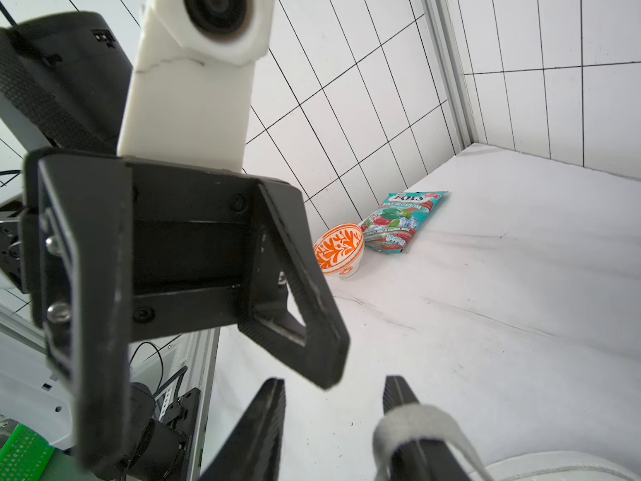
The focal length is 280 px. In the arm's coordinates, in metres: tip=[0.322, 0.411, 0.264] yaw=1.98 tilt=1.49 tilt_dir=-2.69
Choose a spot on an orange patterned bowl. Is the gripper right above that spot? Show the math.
Orange patterned bowl: at (340, 245)
Going straight down, the gripper lands at: (335, 391)
Error right in the image ~ -0.087 m
Error up in the image ~ 0.396 m
Image right, in the arm's axes = (cos(yaw), sin(yaw)) = (cos(1.98), sin(1.98)) = (-0.398, 0.917)
Image up, in the arm's axes = (-sin(yaw), cos(yaw)) = (-0.917, -0.398)
Move = error right * image right + error up * image up = -0.087 * (-0.398, 0.917) + 0.396 * (-0.917, -0.398) = (-0.329, -0.237) m
New position = tip + move = (0.322, 0.411) + (-0.329, -0.237) = (-0.007, 0.174) m
Distance to move = sqrt((-0.329)**2 + (-0.237)**2) = 0.405 m
Lined up (within 0.02 m)? 0.405 >= 0.02, so no
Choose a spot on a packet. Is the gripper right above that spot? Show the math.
Packet: at (390, 228)
Going straight down, the gripper lands at: (335, 391)
Error right in the image ~ 0.013 m
Error up in the image ~ 0.394 m
Image right, in the arm's axes = (cos(yaw), sin(yaw)) = (cos(1.98), sin(1.98)) = (-0.398, 0.917)
Image up, in the arm's axes = (-sin(yaw), cos(yaw)) = (-0.917, -0.398)
Move = error right * image right + error up * image up = 0.013 * (-0.398, 0.917) + 0.394 * (-0.917, -0.398) = (-0.366, -0.145) m
New position = tip + move = (0.322, 0.411) + (-0.366, -0.145) = (-0.044, 0.266) m
Distance to move = sqrt((-0.366)**2 + (-0.145)**2) = 0.394 m
Lined up (within 0.02 m)? 0.394 >= 0.02, so no
